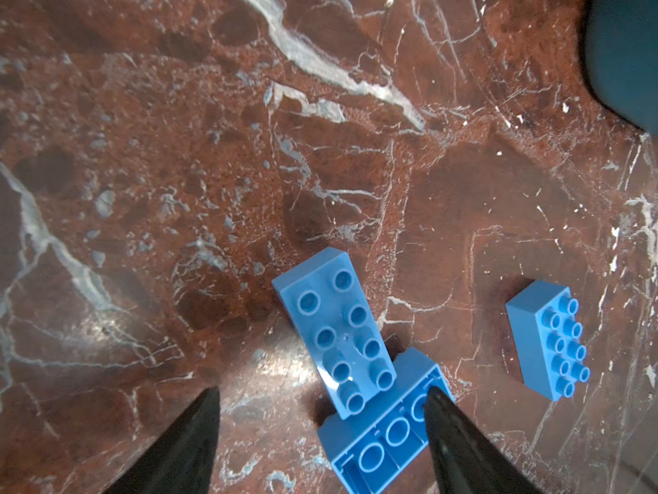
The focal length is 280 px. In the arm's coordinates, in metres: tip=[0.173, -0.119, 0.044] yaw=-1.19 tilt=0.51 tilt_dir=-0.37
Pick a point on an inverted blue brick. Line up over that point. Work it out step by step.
Inverted blue brick: pixel (384, 431)
Spot straight below the gripper: (288, 353)
Error right in the image ≈ 0.040 m
Error up in the image ≈ -0.033 m
Image right, in the arm's axes = (cos(yaw), sin(yaw)) = (cos(-1.19), sin(-1.19)) = (0.372, -0.928)
Image up, in the arm's axes = (-sin(yaw), cos(yaw)) = (0.928, 0.372)
Move = error right × image right + error up × image up = 0.040 × (0.372, -0.928) + (-0.033) × (0.928, 0.372) = (-0.016, -0.049) m
New position = tip + move = (0.173, -0.119) + (-0.016, -0.049) = (0.157, -0.168) m
Distance to move = √((-0.016)² + (-0.049)²) = 0.052 m
Lined up before moving (within 0.02 m)? 0.052 ≥ 0.02, so no
